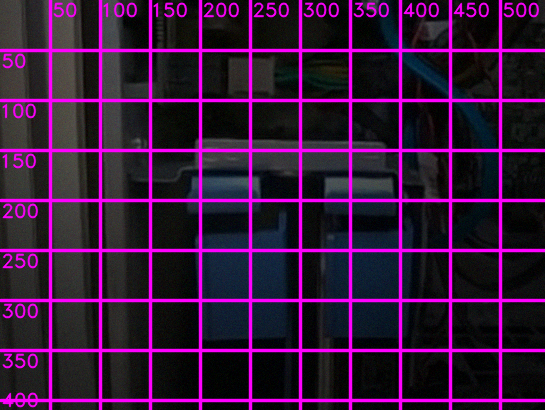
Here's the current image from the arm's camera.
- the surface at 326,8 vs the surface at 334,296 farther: The surface at 326,8.
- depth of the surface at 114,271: 16.2 cm.
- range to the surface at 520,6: 22.8 cm.
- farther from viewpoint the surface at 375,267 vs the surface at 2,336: The surface at 2,336.
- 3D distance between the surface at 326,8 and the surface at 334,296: 13.5 cm.
